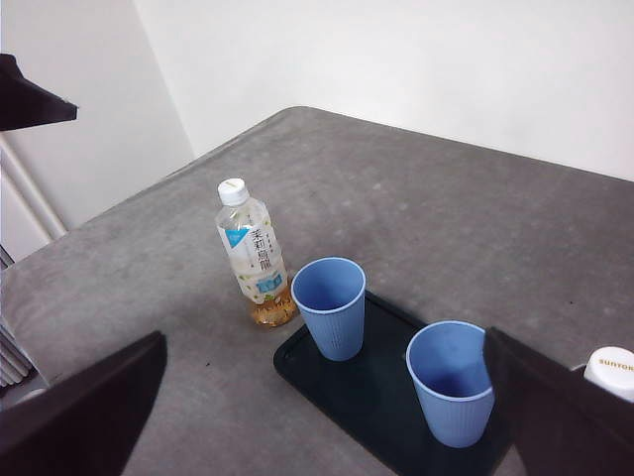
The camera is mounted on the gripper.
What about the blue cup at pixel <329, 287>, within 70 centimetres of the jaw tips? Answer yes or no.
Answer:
Yes
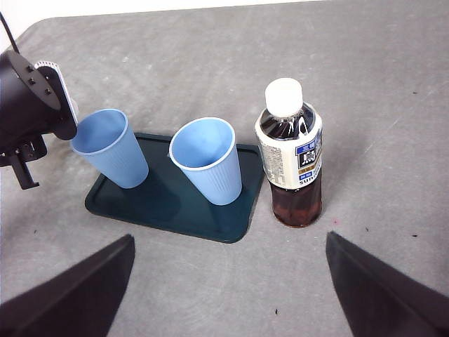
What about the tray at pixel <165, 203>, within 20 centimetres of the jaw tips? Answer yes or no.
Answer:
No
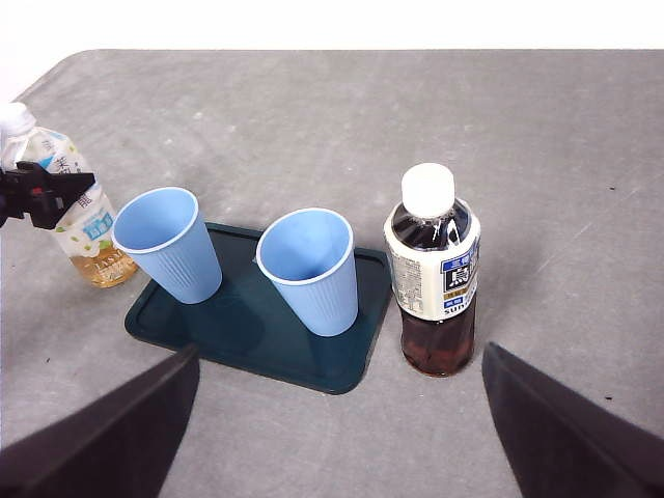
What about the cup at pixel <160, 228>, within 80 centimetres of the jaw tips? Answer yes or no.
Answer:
Yes
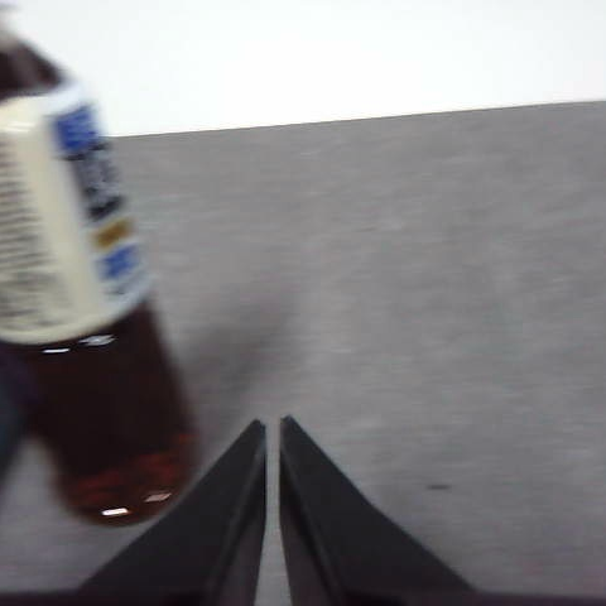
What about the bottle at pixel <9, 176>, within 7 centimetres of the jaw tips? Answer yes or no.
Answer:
No
